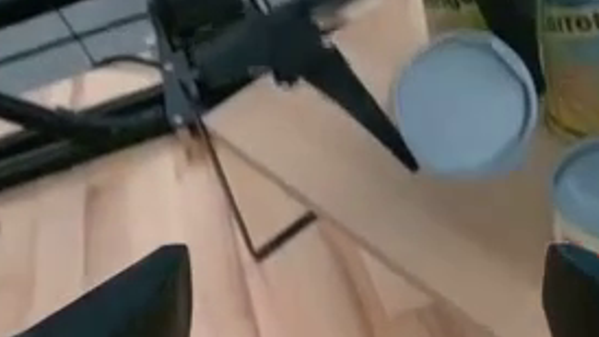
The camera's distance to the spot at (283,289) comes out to 559 millimeters.
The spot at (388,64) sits 500 millimeters from the camera.
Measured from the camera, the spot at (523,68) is 319 millimeters away.
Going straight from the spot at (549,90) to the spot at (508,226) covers 79 millimeters.
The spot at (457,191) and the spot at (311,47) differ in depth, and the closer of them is the spot at (311,47).
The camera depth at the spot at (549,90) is 381 millimeters.
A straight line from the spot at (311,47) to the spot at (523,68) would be 99 millimeters long.
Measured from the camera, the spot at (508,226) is 365 millimeters away.
